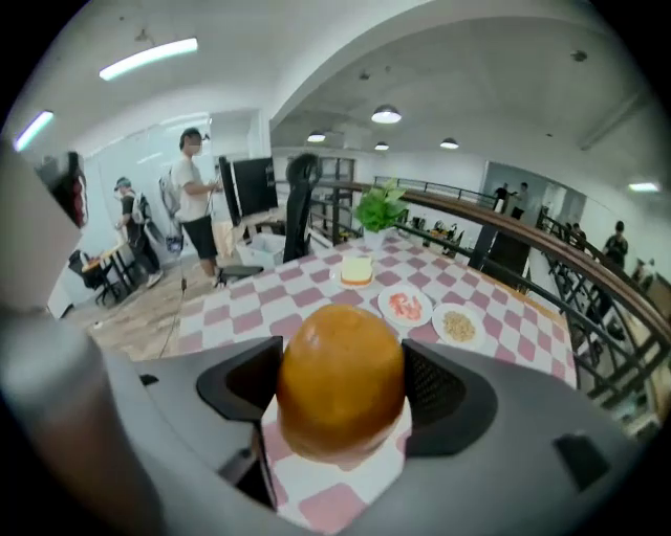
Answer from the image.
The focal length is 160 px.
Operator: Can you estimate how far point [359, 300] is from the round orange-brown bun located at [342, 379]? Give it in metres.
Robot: 0.389
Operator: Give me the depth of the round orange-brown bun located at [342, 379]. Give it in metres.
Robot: 0.059
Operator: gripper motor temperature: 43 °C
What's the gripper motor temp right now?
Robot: 43 °C
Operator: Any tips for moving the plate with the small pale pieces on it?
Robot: Keep it level and move slowly.
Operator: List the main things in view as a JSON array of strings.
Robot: ["round orange-brown item", "gripper", "checked tablecloth", "white plates", "potted plant", "office chair", "monitor", "railing", "people", "ceiling lights"]
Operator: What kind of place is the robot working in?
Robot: It's a large indoor workspace with white walls, beside a railing that overlooks a lower floor.
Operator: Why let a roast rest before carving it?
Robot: Resting lets the juices settle back into the meat, so less runs out when you cut it.
